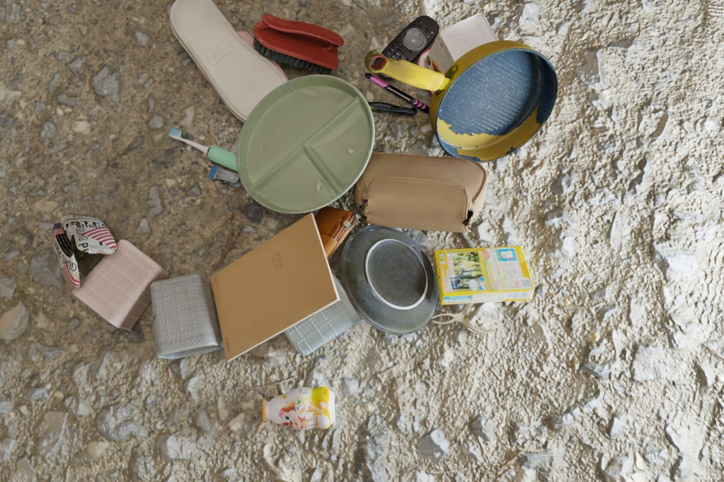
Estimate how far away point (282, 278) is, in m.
0.912
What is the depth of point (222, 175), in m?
1.007
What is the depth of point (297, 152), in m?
0.936
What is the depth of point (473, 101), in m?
0.849
